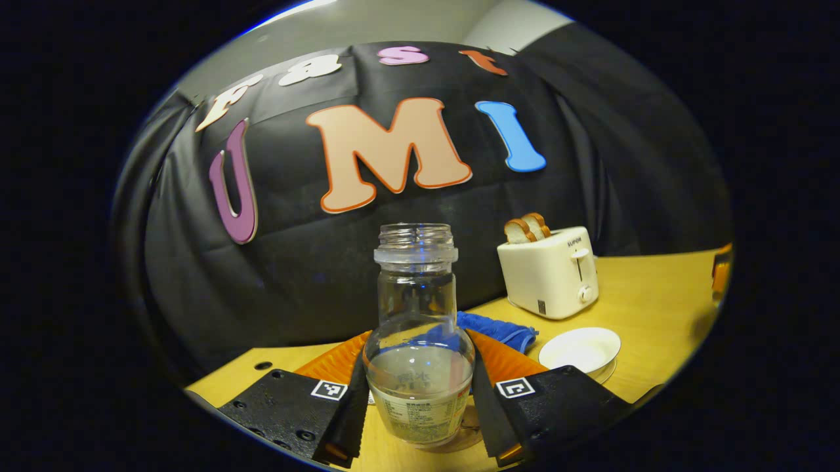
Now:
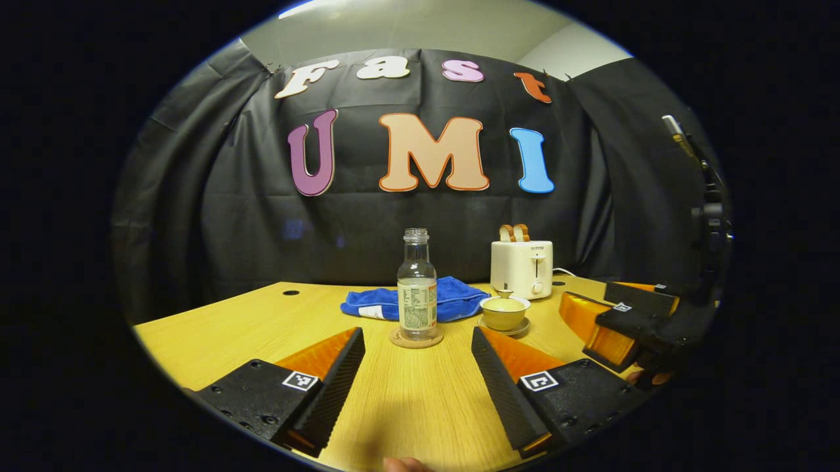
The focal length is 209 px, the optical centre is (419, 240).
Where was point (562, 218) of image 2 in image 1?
[566, 195]
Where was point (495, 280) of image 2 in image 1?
[518, 297]
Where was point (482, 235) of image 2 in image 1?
[480, 241]
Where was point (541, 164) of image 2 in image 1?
[523, 137]
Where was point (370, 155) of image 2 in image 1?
[302, 170]
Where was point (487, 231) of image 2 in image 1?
[486, 234]
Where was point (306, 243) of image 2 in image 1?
[260, 303]
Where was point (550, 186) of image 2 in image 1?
[541, 160]
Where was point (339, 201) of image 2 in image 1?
[279, 242]
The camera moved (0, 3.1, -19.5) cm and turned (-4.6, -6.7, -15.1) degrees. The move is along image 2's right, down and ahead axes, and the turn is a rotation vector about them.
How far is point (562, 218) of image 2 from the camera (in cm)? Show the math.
Match in image 1: (566, 195)
Lens distortion: too large to triangulate
Estimated depth ≈ 60.1 cm
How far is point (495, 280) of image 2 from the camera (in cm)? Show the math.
Match in image 1: (518, 297)
Lens distortion: too large to triangulate
Estimated depth ≈ 56.2 cm
